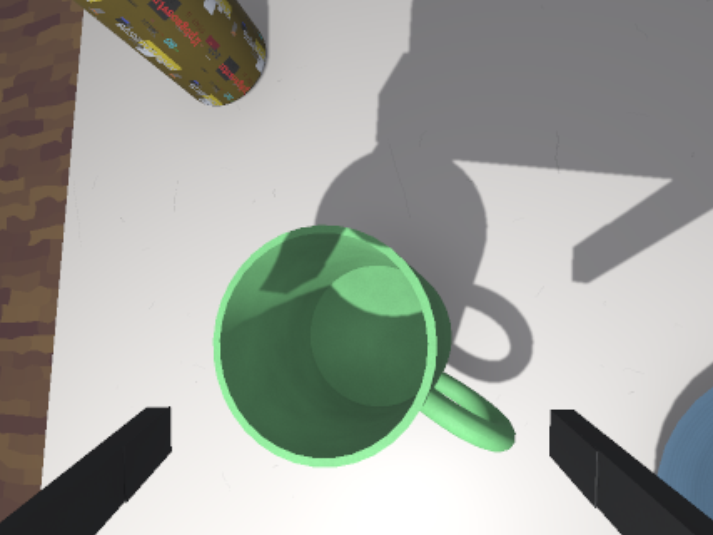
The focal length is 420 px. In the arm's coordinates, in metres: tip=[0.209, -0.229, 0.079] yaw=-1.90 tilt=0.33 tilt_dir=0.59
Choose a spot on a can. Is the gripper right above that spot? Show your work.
Can: pixel (161, 9)
Going straight down, the gripper lands at: (414, 379)
Offset right in the image ≈ -0.113 m
Offset up in the image ≈ 0.186 m
Image right, in the arm's axes = (cos(yaw), sin(yaw)) = (cos(-1.90), sin(-1.90)) = (-0.323, -0.946)
Image up, in the arm's axes = (-sin(yaw), cos(yaw)) = (0.946, -0.323)
Move = offset right × image right + offset up × image up = -0.113 × (-0.323, -0.946) + 0.186 × (0.946, -0.323) = (0.212, 0.047) m
Target = tip + move = (0.209, -0.229) + (0.212, 0.047) = (0.421, -0.182) m
Length of the move = √(0.212² + 0.047²) = 0.217 m
Lined up (within 0.02 m)? 0.217 ≥ 0.02, so no
